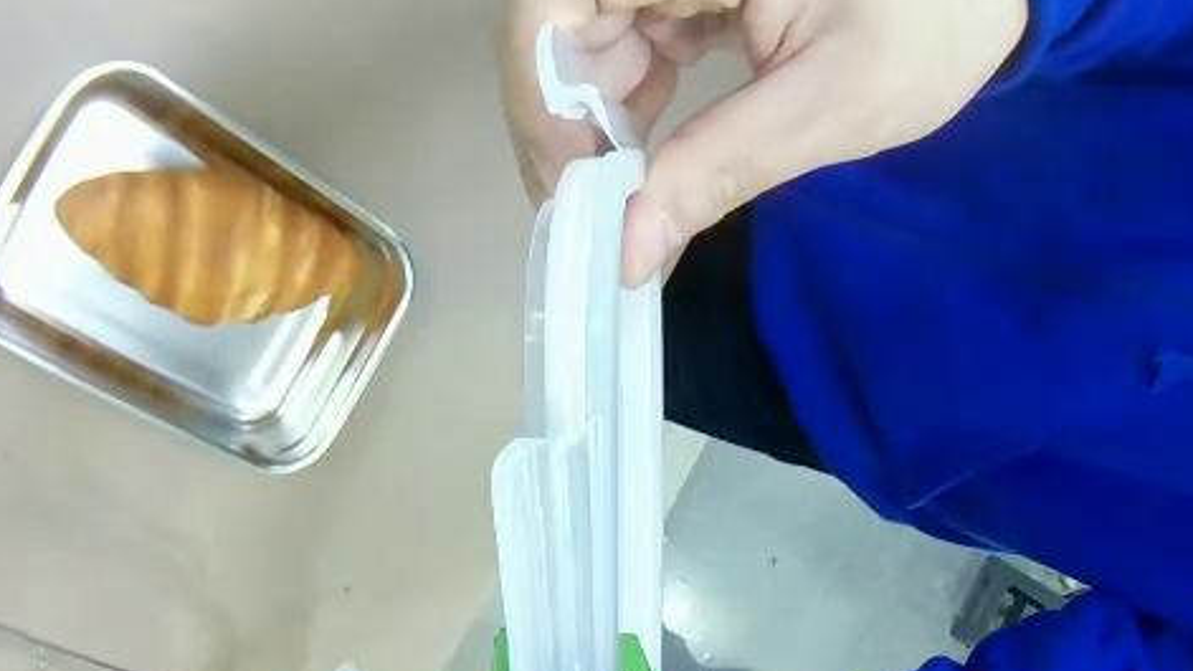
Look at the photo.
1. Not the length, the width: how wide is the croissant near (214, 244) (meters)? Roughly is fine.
approximately 0.07 m
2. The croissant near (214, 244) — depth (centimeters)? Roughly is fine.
approximately 38 cm
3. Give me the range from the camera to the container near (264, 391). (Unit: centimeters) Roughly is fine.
approximately 46 cm
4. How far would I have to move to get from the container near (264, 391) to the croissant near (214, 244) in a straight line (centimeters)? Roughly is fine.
approximately 10 cm
